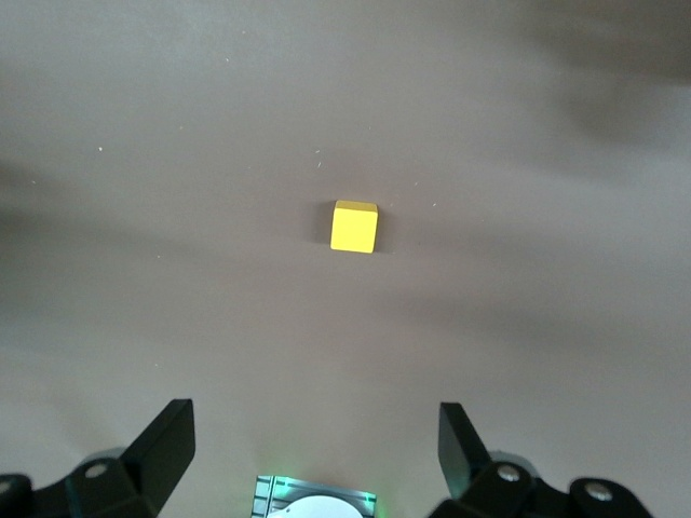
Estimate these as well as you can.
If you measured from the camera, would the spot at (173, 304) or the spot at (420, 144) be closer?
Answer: The spot at (420, 144).
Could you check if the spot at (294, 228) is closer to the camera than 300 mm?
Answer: No.
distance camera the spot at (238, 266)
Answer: 551 mm.
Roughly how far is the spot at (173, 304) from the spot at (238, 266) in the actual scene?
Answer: 112 mm.
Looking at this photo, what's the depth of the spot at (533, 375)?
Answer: 590 mm.
